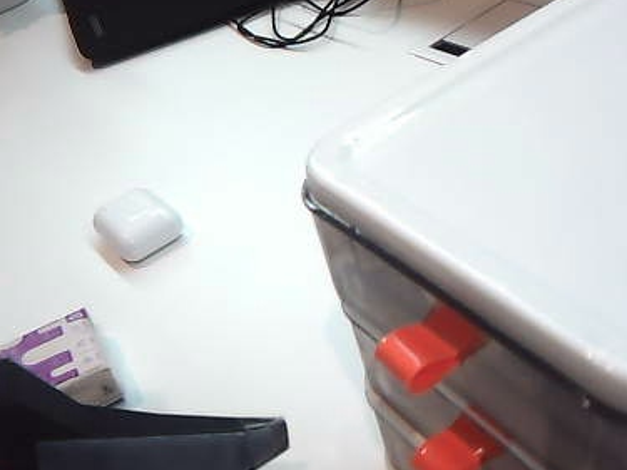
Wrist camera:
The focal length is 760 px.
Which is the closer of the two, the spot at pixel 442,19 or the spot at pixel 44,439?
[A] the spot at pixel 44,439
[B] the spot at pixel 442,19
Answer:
A
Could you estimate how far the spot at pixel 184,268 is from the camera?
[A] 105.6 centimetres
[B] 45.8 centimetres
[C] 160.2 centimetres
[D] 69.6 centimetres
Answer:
B
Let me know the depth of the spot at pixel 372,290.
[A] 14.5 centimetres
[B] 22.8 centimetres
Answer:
B
